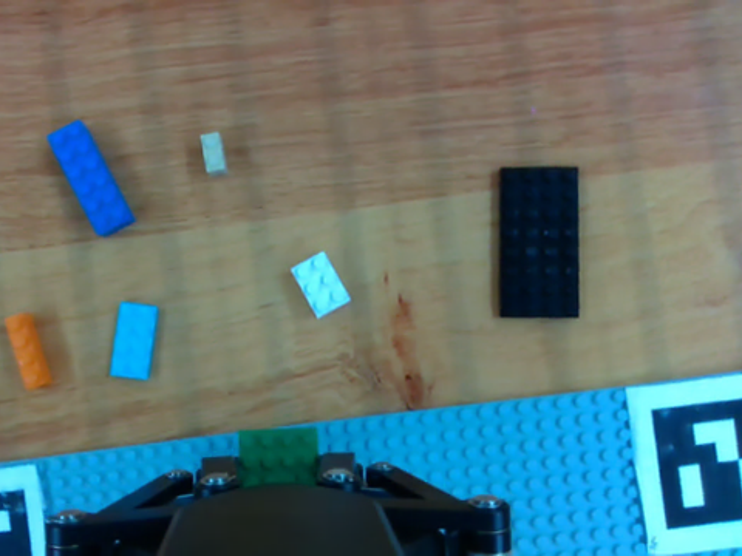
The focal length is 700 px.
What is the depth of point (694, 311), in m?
0.289
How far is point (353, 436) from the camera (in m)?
0.288
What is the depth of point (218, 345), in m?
0.294
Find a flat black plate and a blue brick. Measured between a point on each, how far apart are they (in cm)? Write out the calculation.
Flat black plate: at (537, 241), depth ≈ 28.6 cm
Blue brick: at (93, 176), depth ≈ 28.6 cm
Offset in the image plane ≈ 18.3 cm
Depth offset = 28.6 − 28.6 = 0.0 cm
Total distance = √(offset in the image plane² + depth offset²) = √(18.3² + 0.0²) = 18.3 cm
